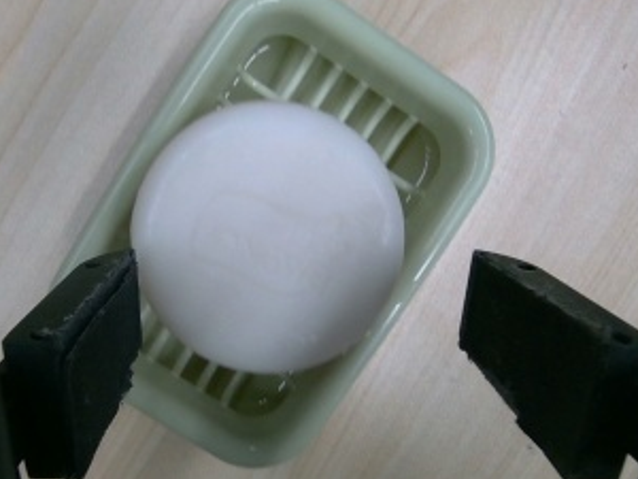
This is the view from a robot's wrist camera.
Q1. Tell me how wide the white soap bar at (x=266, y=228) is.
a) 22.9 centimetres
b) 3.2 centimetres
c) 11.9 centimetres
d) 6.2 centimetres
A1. d

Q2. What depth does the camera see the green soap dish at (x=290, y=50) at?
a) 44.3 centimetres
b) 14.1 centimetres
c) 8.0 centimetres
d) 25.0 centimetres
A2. b

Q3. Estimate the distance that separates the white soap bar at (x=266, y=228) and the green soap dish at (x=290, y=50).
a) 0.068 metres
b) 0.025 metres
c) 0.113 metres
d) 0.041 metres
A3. a

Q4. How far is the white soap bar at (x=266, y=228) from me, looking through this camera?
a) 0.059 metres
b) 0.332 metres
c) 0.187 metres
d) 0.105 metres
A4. d

